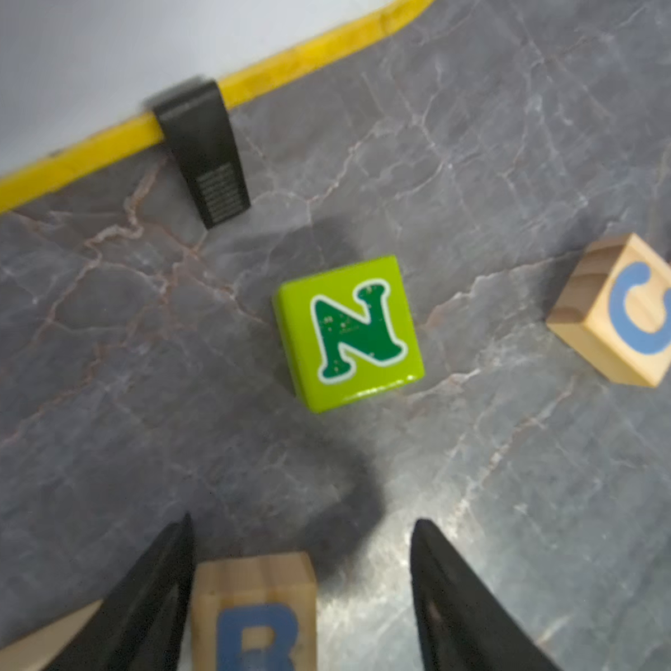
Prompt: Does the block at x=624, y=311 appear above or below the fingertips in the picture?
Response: In the picture, the block at x=624, y=311 is above the fingertips.

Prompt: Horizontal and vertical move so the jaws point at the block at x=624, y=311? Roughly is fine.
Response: The planar move that aligns the end effector with the block at x=624, y=311 is 9 cm right and 5 cm up.

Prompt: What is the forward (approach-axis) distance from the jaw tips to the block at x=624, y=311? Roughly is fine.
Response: Depth-wise, along the approach, the block at x=624, y=311 lies in front of the fingers by 3 cm.

